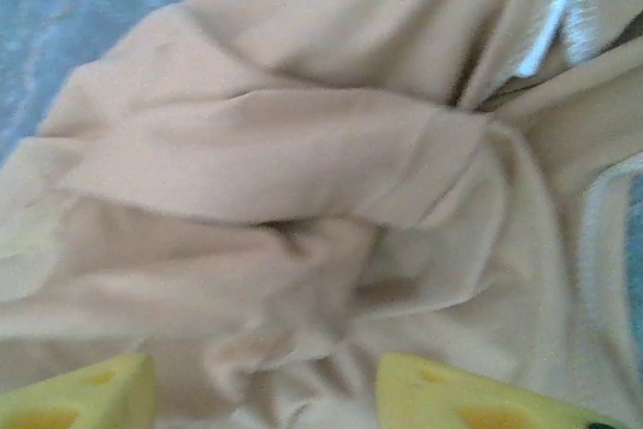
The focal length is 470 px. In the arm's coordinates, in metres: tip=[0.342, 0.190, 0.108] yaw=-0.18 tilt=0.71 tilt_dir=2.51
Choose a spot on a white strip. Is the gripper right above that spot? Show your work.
White strip: pixel (546, 27)
Spot straight below the gripper: (415, 271)
Offset right in the picture: about 0.031 m
Offset up in the picture: about 0.075 m
Picture right, in the arm's axes = (cos(yaw), sin(yaw)) = (cos(-0.18), sin(-0.18)) = (0.984, -0.179)
Picture up, in the arm's axes = (-sin(yaw), cos(yaw)) = (0.179, 0.984)
Move = offset right * picture right + offset up * picture up = 0.031 * (0.984, -0.179) + 0.075 * (0.179, 0.984) = (0.044, 0.068) m
New position = tip + move = (0.342, 0.190) + (0.044, 0.068) = (0.386, 0.258) m
Length of the move = sqrt(0.044^2 + 0.068^2) = 0.081 m
Lined up (within 0.02 m)? 0.081 >= 0.02, so no
